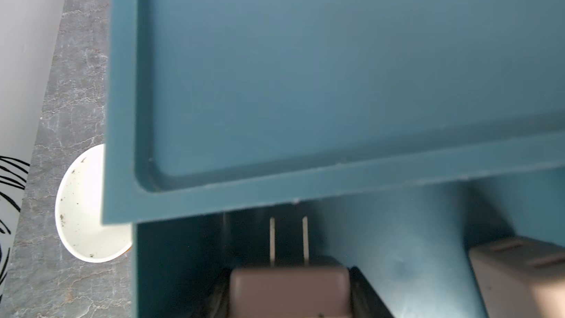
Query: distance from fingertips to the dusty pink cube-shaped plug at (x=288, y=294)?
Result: 0.022 m
